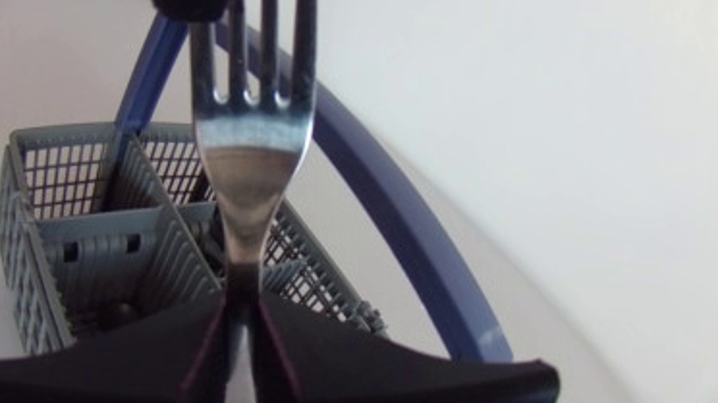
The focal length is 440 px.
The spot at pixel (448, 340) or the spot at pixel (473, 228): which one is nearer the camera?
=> spot at pixel (448, 340)
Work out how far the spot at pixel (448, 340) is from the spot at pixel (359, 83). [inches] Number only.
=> 27.0
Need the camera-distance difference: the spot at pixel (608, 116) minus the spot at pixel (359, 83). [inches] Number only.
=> -6.9
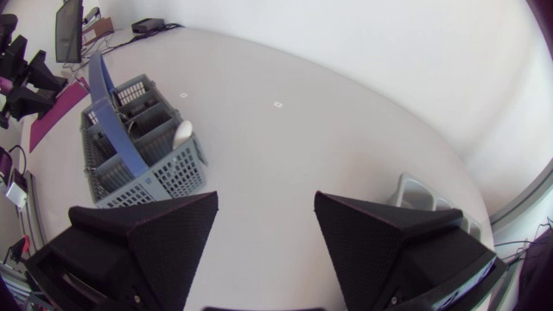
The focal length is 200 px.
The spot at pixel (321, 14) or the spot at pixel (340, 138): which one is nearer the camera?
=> spot at pixel (340, 138)
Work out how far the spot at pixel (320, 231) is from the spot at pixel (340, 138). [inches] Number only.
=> 8.0
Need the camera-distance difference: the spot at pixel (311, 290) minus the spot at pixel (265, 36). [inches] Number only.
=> -16.8
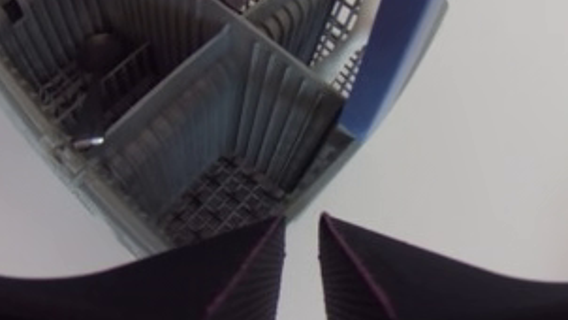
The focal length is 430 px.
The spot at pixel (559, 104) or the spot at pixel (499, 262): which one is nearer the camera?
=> spot at pixel (499, 262)
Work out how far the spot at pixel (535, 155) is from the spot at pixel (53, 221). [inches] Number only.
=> 13.0
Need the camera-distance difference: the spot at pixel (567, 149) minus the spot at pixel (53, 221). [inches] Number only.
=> 3.0
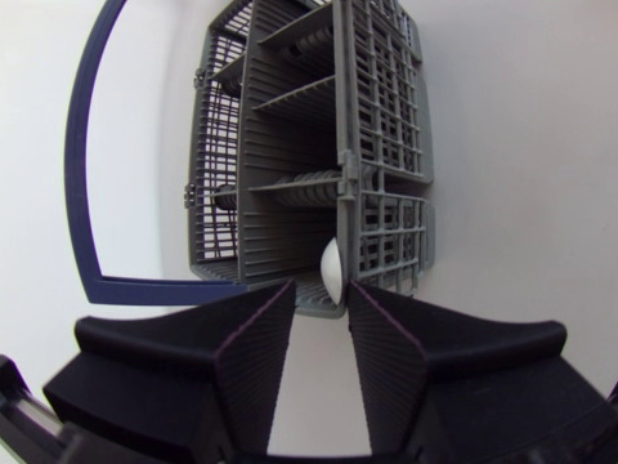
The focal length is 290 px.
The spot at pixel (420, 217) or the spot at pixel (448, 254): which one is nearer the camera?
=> spot at pixel (420, 217)
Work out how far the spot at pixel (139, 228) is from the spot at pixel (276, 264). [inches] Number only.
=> 21.9
